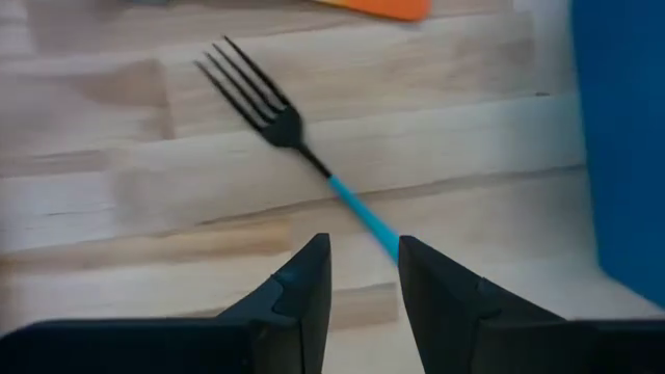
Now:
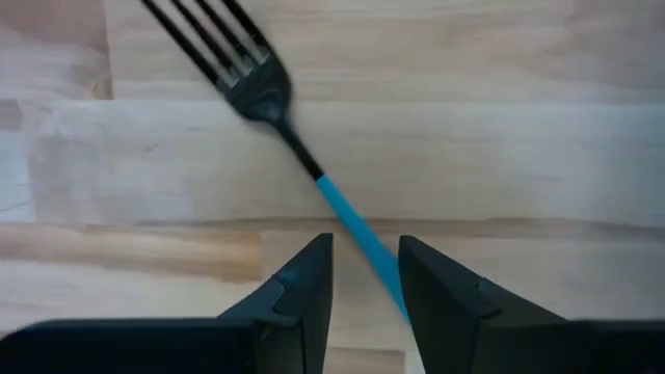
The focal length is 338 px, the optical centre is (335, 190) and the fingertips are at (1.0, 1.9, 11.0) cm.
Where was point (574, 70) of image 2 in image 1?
[466, 85]
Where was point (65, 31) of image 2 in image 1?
[135, 97]
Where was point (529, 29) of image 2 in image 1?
[436, 65]
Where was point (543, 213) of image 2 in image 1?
[469, 172]
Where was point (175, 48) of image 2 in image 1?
[221, 100]
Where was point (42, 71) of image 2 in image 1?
[118, 125]
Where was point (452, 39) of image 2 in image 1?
[393, 75]
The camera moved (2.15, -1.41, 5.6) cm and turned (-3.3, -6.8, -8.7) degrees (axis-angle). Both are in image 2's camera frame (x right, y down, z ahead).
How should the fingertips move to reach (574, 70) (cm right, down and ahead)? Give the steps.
In image 1: (466, 85)
Lens distortion: small
Without the rotation = (466, 85) rotated by (3.3, 6.8, 8.7) degrees = (535, 82)
Shift in x = 535 - 574 = -39 px
Pixels from centre = 535 - 335 = 200 px
Depth = (focal length * move right - pixels from centre * move ahead) / shift = (338 * 2.15 - 200 * 5.6) / (-39) = (726.7 - 1120) / (-39) = -393.3 / (-39) = 10.1 cm
Right of the camera = (x - centre x) * depth / focal length = (574 - 335) * 10.1 / 338 = 7.1 cm
Down from the camera = (y - centre y) * depth / focal length = (70 - 190) * 10.1 / 338 = -3.6 cm
Offset = (right, down, depth) - fingertips = (7.1, -3.6, 10.1) - (1.0, 1.9, 11.0) = (6.1, -5.5, -0.9) cm
Would closing now pinch that exact spot? no
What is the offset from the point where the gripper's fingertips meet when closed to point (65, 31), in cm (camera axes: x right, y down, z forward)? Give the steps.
In image 1: (135, 97)
Lens distortion: small
Without the rotation = (135, 97) rotated by (3.3, 6.8, 8.7) degrees = (199, 56)
Shift in x = 199 - 65 = 134 px
Pixels from centre = 199 - 335 = -136 px
Depth = (focal length * move right - pixels from centre * move ahead) / shift = (338 * 2.15 - (-136) * 5.6) / 134 = (726.7 - (-761.6)) / 134 = 1488.3 / 134 = 11.1 cm
Right of the camera ≈ -9.0 cm
Down from the camera ≈ -5.3 cm
Offset = (right, down, depth) - fingertips = (-9.0, -5.3, 11.1) - (1.0, 1.9, 11.0) = (-10.0, -7.2, 0.1) cm
Would closing now pinch that exact spot? no
